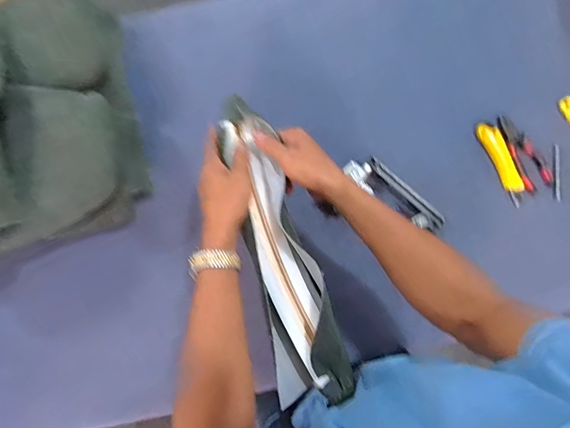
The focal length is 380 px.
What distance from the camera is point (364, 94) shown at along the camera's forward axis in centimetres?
78.4

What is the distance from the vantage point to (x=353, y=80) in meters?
0.789

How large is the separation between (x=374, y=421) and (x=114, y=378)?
602 mm

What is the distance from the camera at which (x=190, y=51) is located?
0.856 meters

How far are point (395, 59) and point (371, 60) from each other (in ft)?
0.158

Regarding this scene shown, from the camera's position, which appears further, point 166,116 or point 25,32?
point 166,116

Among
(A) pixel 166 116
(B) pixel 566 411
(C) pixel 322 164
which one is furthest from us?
(A) pixel 166 116

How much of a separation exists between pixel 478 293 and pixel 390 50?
1.803 ft

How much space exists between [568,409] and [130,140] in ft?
2.246

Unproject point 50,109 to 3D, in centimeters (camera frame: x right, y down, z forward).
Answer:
(-37.9, -17.0, 63.5)

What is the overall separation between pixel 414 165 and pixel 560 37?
1.186 feet

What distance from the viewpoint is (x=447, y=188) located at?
2.395 feet

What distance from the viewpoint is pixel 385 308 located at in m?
0.653

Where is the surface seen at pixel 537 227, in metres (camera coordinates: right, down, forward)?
(0.456, 0.025, 0.674)

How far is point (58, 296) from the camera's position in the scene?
2.383 feet

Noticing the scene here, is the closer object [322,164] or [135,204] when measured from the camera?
[322,164]

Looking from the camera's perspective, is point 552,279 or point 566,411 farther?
point 552,279

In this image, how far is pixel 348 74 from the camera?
790 millimetres

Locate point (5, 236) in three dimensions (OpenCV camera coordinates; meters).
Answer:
(-0.405, 0.032, 0.571)

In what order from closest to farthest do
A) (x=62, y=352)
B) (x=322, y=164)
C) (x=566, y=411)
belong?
(x=566, y=411) < (x=322, y=164) < (x=62, y=352)

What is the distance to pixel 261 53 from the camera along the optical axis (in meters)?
0.845

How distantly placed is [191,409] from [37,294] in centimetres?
51.6

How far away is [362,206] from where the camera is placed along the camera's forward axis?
456 mm
